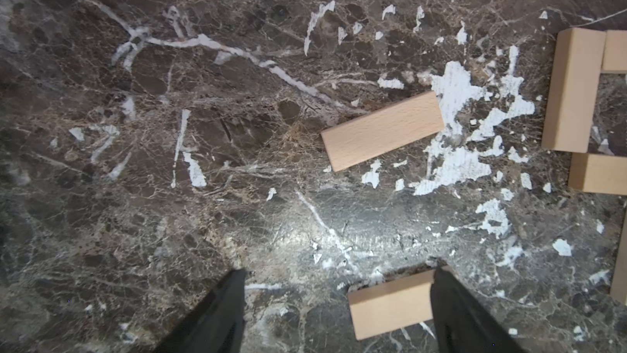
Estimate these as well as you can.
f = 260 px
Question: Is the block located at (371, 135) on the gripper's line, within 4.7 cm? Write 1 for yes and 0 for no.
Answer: 1

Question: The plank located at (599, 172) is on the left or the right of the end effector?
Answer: Right

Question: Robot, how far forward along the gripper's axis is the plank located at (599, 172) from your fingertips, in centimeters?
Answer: Approx. 11.5 cm

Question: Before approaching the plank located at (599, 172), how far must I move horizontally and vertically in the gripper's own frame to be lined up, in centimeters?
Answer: 21.3 cm to the right, 3.1 cm down

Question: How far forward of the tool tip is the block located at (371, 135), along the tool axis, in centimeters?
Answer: Approx. 10.9 cm

